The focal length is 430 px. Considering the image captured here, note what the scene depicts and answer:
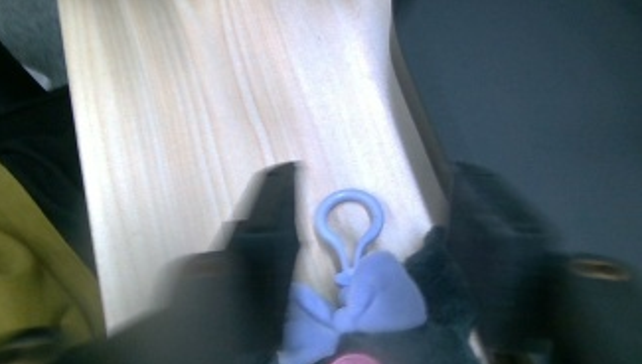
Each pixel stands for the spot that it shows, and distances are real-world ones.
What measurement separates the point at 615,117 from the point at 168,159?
7.75 inches

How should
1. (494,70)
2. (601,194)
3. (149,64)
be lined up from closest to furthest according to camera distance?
1. (601,194)
2. (494,70)
3. (149,64)

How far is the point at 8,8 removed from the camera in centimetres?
96.3

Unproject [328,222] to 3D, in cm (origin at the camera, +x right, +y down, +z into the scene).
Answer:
(0.3, 1.7, 18.2)

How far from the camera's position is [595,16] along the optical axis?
0.627 feet

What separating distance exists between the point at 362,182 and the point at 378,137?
22 millimetres

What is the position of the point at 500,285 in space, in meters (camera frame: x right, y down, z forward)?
(0.029, 0.017, 0.069)

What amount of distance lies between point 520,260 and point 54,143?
0.329 m

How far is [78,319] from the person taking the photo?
24.1 centimetres

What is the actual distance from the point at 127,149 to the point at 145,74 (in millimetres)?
39

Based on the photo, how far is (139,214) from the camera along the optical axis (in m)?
0.192

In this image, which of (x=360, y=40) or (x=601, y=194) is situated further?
(x=360, y=40)

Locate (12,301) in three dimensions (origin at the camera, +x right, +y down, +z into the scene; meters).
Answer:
(-0.157, 0.061, 0.225)

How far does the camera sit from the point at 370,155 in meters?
0.187

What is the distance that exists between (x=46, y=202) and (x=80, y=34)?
0.401ft

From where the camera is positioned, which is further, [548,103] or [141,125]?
[141,125]

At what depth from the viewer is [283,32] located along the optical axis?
209 mm

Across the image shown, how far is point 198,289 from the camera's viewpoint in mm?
68

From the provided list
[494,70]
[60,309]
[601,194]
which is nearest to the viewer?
[601,194]

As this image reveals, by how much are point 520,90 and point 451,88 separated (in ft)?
0.099

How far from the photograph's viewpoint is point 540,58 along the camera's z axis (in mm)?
189

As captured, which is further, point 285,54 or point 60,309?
point 60,309

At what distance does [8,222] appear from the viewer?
0.905ft
